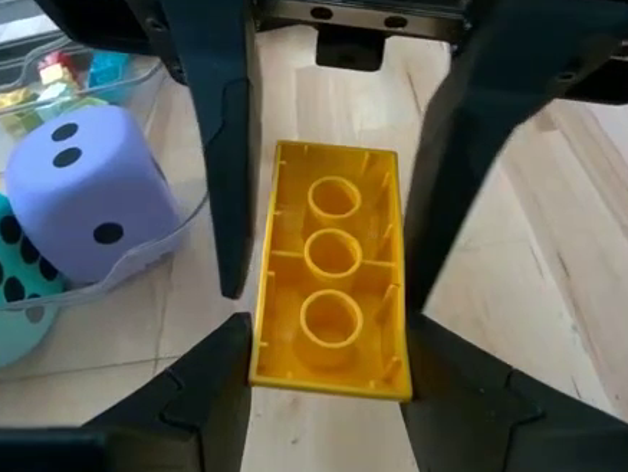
Operator: Is the small teal block at pixel column 109, row 76 nearer the camera than the yellow plastic block at pixel column 329, row 324, or is it the reverse?
Robot: yellow plastic block
Operator: I'd like to know the width of the yellow plastic block at pixel column 329, row 324. (Unit: centimeters)
Robot: 3.1
Operator: What is the direct line distance between the yellow plastic block at pixel column 329, row 324 and the small teal block at pixel column 109, row 76 (centimeters)?
Robot: 44.1
